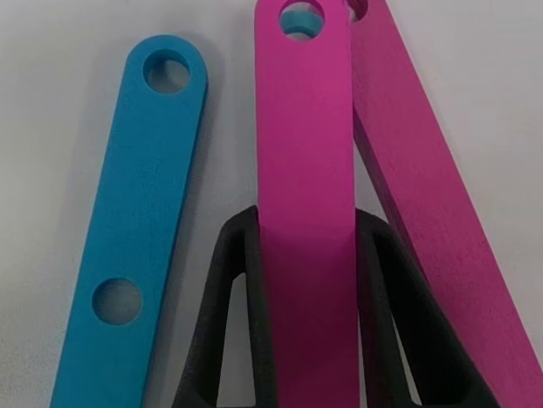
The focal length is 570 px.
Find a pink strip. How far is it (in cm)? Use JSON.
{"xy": [305, 104], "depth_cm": 11.1}
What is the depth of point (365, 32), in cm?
13.4
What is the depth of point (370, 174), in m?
0.14
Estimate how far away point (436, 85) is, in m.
0.14
